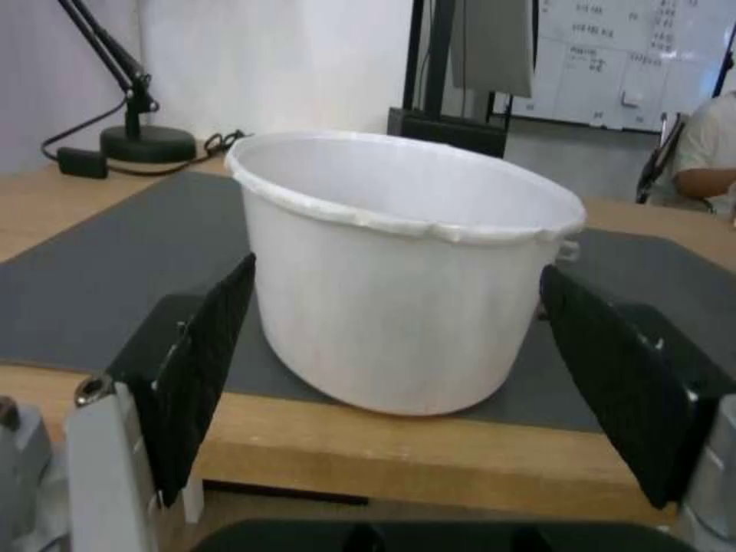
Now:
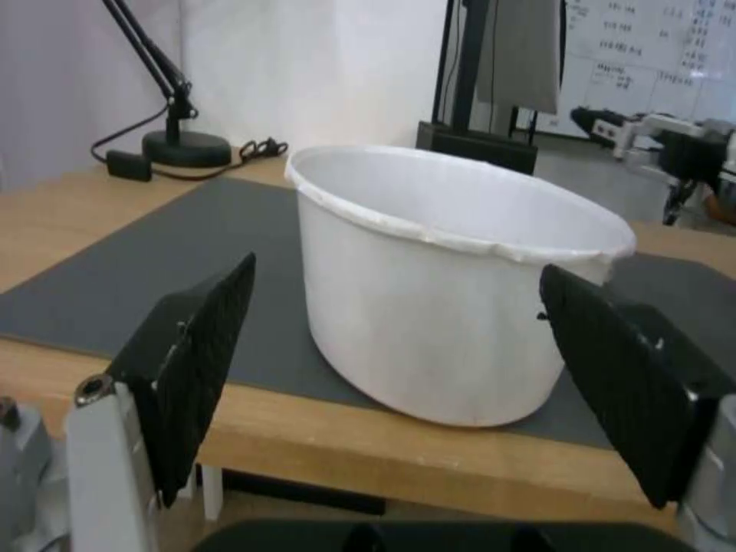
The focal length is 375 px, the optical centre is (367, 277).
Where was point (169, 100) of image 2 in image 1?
[128, 94]
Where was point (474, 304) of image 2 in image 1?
[415, 289]
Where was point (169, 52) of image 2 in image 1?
[126, 43]
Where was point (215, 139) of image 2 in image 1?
[178, 132]
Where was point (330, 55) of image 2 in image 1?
[296, 43]
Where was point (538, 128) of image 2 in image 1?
[514, 112]
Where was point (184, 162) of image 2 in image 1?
[144, 157]
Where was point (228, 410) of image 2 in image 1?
hidden
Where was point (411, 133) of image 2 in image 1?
[382, 119]
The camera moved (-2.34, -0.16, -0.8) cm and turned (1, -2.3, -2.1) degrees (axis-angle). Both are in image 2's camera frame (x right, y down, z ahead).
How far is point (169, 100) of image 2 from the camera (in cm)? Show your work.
In image 1: (128, 94)
Lens distortion: small, but non-square pixels can throw off triangulation
Estimated depth ~ 63.1 cm
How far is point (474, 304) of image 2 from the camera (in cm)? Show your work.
In image 1: (415, 289)
Lens distortion: small
Without the rotation = (415, 289) rotated by (-1, 2.3, 2.1) degrees = (430, 298)
Shift in x = 430 - 474 = -44 px
Pixels from centre = 430 - 367 = 63 px
Depth = (focal length * move right - pixels from centre * move ahead) / shift = (375 * (-2.34) - 63 * (-0.8)) / (-44) = (-877.5 - (-50.4)) / (-44) = -827.1 / (-44) = 18.8 cm
